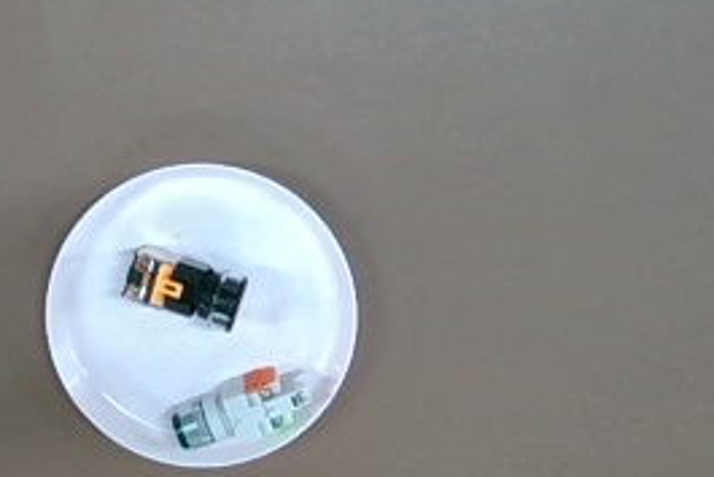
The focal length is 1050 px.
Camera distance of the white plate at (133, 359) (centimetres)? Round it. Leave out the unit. 64
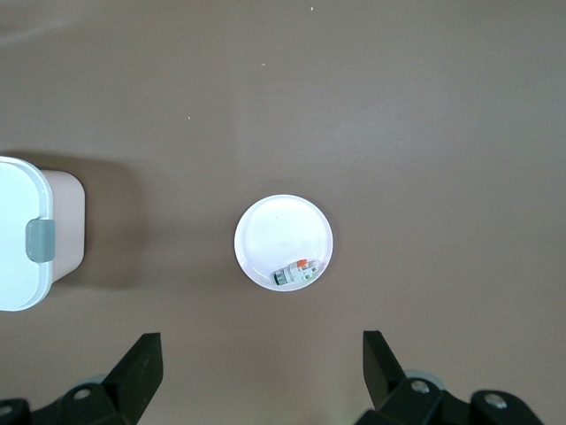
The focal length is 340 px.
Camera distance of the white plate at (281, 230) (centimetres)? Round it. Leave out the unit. 65
